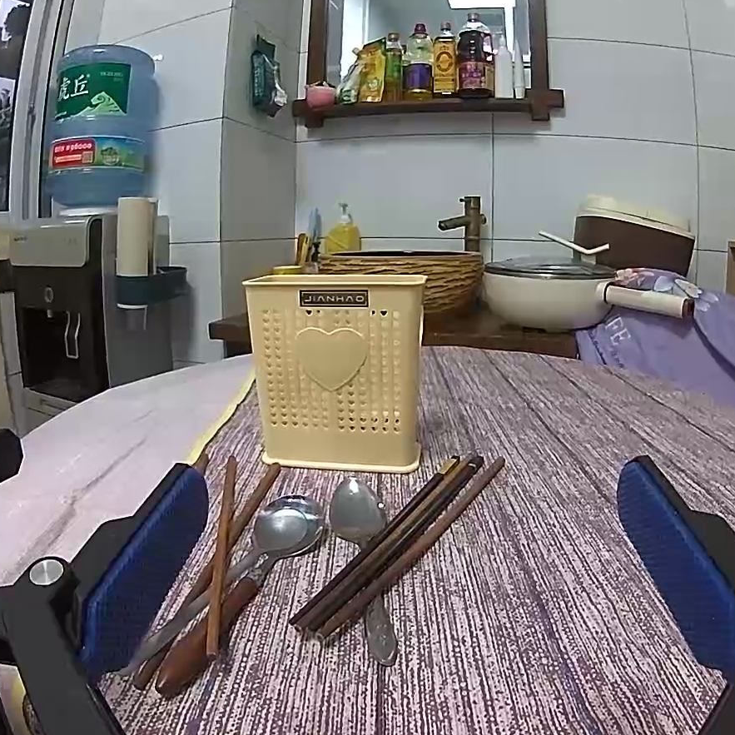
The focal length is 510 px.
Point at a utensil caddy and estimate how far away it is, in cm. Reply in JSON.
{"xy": [333, 340], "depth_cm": 38.6}
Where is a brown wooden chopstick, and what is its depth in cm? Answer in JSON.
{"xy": [435, 533], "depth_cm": 30.5}
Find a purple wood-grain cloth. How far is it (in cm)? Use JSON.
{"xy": [541, 697], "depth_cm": 16.9}
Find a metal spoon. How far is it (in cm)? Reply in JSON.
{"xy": [356, 514], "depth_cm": 30.8}
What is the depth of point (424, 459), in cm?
42.9
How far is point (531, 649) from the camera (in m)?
0.201
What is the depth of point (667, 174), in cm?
127.0
